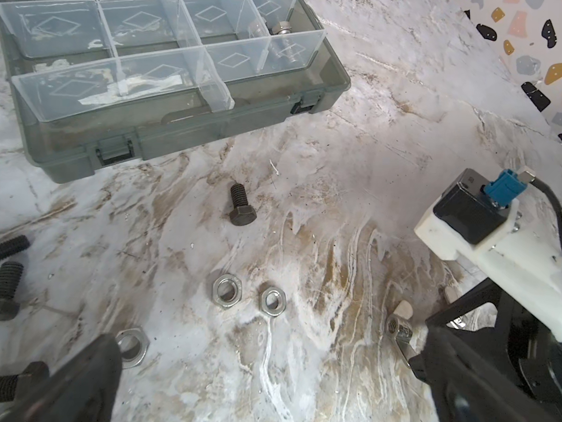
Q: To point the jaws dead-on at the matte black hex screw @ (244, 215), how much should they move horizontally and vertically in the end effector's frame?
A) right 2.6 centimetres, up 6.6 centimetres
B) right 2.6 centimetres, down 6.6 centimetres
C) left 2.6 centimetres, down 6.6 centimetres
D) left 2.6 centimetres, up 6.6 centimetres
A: C
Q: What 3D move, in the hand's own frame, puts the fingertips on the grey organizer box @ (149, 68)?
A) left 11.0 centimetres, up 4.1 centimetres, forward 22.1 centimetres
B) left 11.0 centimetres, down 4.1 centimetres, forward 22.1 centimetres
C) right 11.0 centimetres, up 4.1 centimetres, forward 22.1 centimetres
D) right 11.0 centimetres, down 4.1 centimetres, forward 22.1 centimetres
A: A
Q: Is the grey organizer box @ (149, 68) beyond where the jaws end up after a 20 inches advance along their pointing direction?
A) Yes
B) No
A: B
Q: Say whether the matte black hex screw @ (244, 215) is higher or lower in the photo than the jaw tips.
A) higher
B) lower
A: A
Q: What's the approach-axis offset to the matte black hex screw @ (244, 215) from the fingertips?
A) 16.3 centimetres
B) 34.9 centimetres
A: A
